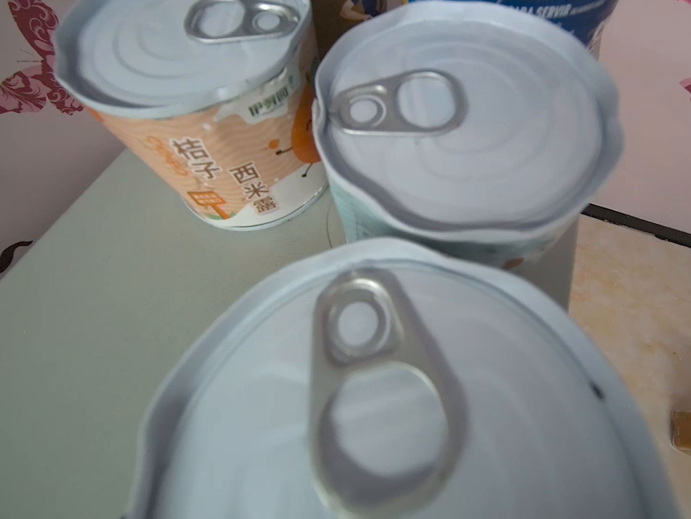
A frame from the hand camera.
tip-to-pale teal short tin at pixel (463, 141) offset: 2 cm right, 7 cm up, 1 cm forward
